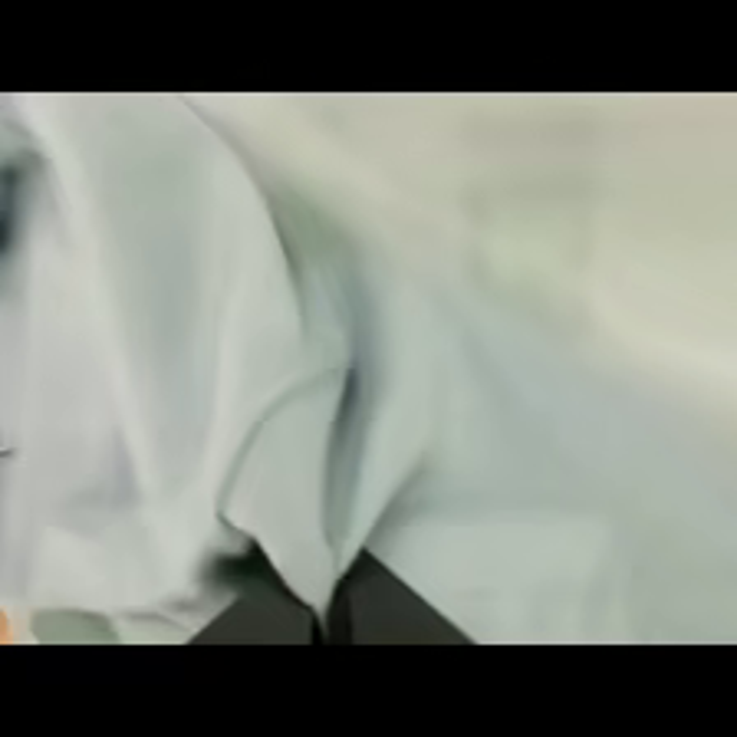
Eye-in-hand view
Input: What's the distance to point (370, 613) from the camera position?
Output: 14.6 centimetres
